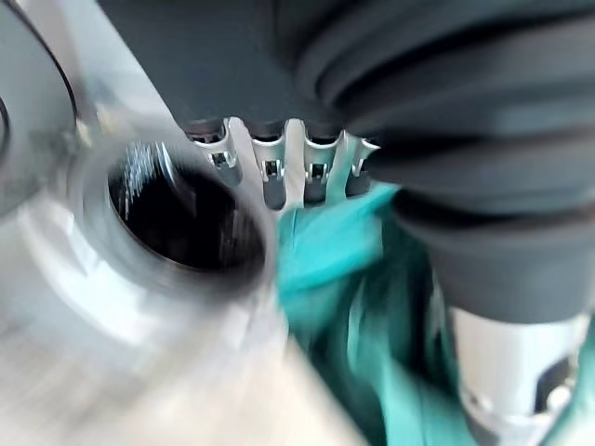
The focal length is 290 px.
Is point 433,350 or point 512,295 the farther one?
point 433,350

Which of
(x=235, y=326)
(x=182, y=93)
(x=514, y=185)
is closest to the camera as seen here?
(x=514, y=185)

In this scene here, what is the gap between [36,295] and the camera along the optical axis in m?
0.483

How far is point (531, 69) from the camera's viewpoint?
4.0 cm

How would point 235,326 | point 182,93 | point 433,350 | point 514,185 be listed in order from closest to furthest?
point 514,185 → point 182,93 → point 433,350 → point 235,326

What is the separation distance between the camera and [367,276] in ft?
0.532

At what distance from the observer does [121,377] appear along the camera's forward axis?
23.33 inches

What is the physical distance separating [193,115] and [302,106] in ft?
0.106

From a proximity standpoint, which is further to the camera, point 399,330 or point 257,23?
point 399,330

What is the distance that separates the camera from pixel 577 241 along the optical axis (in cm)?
5.5

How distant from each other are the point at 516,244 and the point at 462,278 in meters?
0.017

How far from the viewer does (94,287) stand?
1.568 ft

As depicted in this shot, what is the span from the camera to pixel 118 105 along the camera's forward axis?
0.323 metres

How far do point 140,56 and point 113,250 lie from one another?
1.619 feet

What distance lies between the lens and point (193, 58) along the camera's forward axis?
0.213ft

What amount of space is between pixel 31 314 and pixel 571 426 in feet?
2.349

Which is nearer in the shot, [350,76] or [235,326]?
[350,76]

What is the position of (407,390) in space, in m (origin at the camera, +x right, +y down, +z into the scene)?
(0.046, 0.067, 0.129)

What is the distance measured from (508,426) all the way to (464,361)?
0.080ft

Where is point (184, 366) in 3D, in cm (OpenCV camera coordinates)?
(-25.7, 27.5, 62.6)

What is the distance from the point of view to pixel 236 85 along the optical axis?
0.238 feet

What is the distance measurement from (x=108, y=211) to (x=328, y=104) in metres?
0.468

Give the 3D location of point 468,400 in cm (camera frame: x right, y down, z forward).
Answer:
(5.8, 5.7, 10.1)
